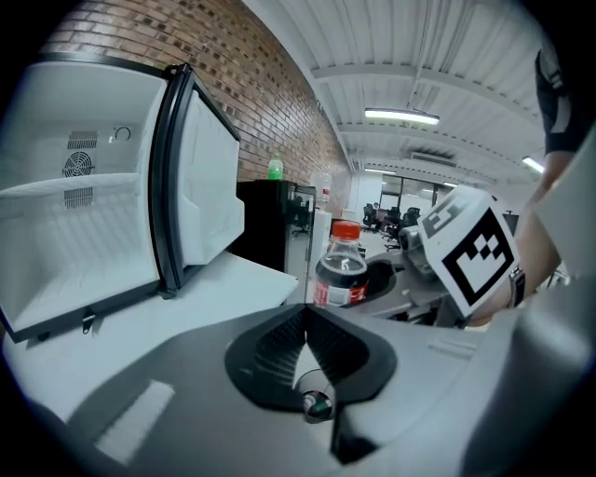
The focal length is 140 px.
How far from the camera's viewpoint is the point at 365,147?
3.587 m

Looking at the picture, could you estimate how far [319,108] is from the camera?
159.9cm

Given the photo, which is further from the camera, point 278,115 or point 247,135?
point 278,115

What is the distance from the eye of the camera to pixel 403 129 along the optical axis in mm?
2243

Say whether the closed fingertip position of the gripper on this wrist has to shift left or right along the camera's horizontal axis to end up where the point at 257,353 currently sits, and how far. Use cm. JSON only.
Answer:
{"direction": "left", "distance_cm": 2.9}

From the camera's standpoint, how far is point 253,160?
880 mm

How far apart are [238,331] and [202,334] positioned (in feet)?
0.064

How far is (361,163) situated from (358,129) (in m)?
2.051

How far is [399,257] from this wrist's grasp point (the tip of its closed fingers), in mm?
120

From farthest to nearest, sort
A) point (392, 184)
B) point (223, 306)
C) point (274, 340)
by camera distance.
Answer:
point (392, 184) > point (223, 306) > point (274, 340)

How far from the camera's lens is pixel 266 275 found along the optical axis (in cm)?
39.6

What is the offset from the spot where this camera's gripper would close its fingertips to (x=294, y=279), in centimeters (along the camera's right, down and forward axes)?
(-2.9, 6.7, 28.1)

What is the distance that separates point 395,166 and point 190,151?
606.1 centimetres

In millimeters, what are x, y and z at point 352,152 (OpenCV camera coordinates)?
(1623, -2733, 3977)

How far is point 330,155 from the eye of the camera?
239.6cm

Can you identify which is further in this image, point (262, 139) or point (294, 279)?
point (262, 139)

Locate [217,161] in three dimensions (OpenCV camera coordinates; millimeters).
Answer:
(-260, -233, 365)

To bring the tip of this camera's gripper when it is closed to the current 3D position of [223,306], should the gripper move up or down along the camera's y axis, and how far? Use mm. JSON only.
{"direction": "down", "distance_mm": 93}

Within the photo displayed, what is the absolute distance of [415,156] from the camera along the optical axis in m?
3.006

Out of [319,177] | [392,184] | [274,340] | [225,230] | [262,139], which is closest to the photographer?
[274,340]

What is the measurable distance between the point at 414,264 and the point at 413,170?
618.9 cm

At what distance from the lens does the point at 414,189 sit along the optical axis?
13.776 ft

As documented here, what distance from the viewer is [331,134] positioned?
224.8cm

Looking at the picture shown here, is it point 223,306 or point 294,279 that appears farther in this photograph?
point 294,279

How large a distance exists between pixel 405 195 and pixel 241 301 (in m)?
5.855

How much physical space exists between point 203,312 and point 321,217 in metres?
1.399

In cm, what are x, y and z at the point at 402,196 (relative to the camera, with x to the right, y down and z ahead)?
(365.4, -149.1, 435.6)
